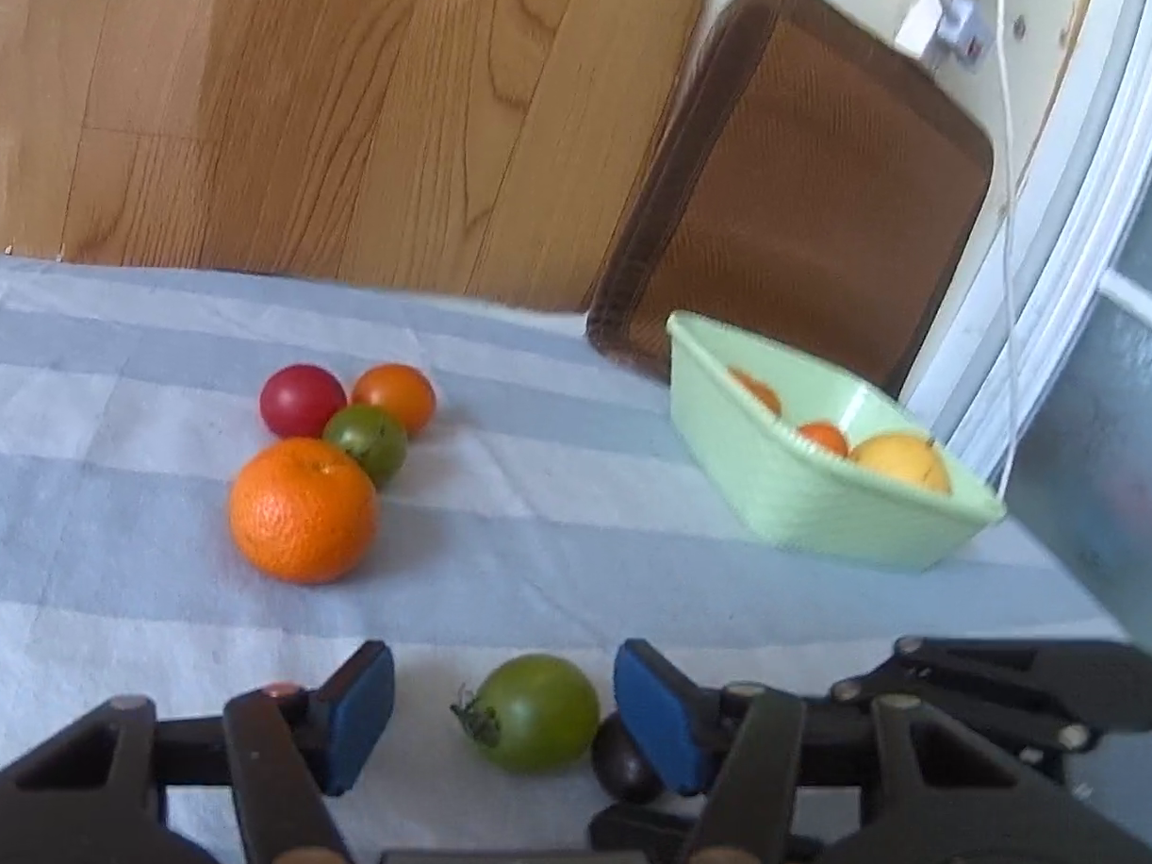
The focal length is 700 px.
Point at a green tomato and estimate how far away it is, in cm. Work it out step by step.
Pixel: (534, 715)
Edge pixels: (485, 756), (585, 675)
Span in the image = √((585 − 485)² + (756 − 675)²) = 129 px
True span ≈ 2.9 cm
Distance from the camera = focal length × true span ÷ span in the image = 700 × 2.9 ÷ 129 = 15.7 cm
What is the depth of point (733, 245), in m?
0.481
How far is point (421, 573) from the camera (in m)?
0.206
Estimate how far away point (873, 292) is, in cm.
55.7
